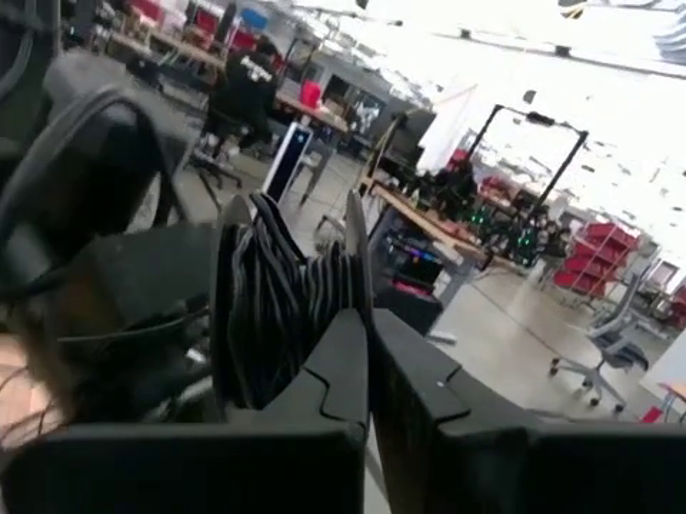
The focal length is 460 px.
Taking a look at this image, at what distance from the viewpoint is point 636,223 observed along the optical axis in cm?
487.1

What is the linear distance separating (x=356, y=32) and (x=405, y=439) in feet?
18.395

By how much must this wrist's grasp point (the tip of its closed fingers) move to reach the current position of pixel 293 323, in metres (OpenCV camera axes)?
(-0.018, 0.000, 0.009)

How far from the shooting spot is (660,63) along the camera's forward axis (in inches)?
143.95

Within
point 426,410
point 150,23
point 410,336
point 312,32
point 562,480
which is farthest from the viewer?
point 312,32

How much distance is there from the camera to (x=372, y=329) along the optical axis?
0.091 meters

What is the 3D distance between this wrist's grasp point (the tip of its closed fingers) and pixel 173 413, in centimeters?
12.4

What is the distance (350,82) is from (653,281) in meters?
3.730

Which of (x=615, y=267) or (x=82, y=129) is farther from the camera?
(x=615, y=267)

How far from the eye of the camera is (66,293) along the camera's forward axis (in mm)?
185

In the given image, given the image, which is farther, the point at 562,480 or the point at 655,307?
the point at 655,307

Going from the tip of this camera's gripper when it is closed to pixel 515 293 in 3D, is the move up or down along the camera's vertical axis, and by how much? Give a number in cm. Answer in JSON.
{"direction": "down", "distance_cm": 39.0}

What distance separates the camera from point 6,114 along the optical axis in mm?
255

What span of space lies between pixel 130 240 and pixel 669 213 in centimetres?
569.4

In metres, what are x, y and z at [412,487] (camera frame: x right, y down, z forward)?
(0.010, 0.034, 0.069)

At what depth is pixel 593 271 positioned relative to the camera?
503.7 cm

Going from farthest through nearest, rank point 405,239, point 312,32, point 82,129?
point 312,32 > point 405,239 > point 82,129

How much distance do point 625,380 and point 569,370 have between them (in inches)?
23.98

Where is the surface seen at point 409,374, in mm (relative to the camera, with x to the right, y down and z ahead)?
(10, 18, 72)

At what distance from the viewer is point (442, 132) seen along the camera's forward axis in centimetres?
250.4

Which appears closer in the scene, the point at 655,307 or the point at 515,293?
the point at 655,307

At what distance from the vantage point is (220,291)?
0.389ft

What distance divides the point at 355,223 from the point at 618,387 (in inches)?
179.49

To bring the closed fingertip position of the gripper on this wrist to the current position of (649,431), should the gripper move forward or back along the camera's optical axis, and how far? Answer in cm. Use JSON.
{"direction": "back", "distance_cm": 7.3}

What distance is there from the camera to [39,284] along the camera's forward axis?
19.6 centimetres

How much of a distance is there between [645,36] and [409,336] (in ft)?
14.943

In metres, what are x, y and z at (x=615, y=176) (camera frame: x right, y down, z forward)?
(2.793, -0.832, 4.841)
